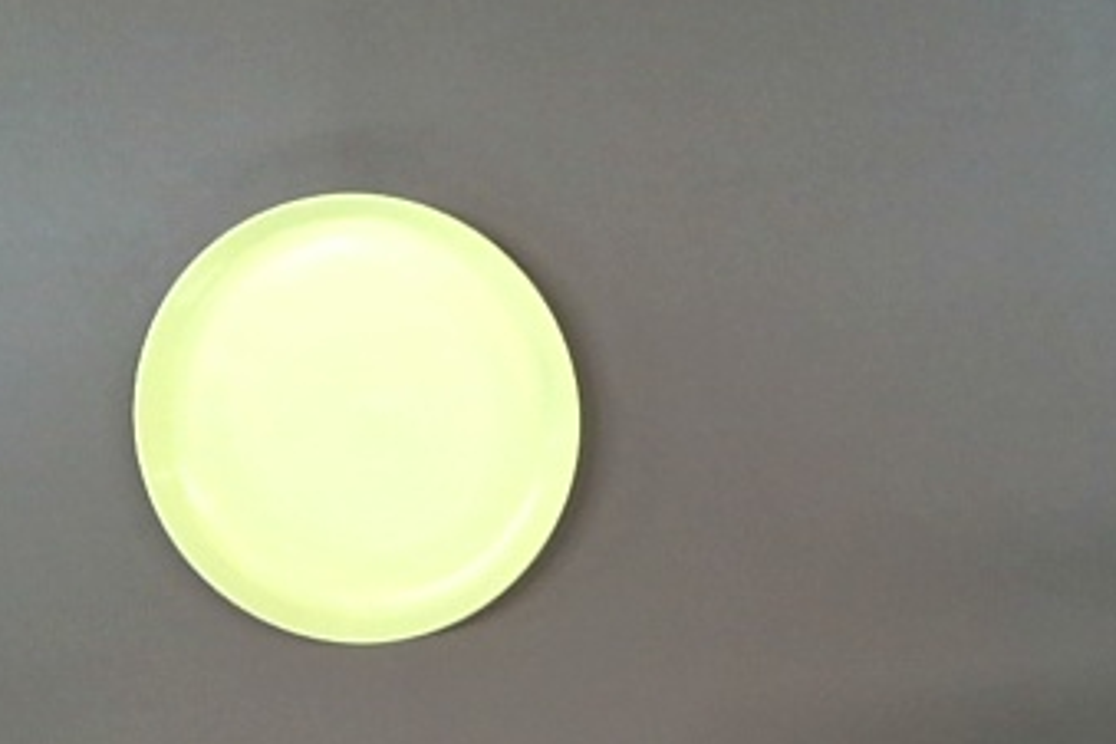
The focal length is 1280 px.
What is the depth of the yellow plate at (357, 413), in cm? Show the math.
Actual size ~ 18.7 cm
Opposite edges: (358, 195), (358, 643)
Apparent size = 643 - 195 = 448 px
Depth = focal length * actual size / apparent size = 1280 * 18.7 / 448 = 53.4 cm
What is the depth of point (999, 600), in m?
0.542
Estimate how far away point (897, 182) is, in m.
0.516
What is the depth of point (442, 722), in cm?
56.8
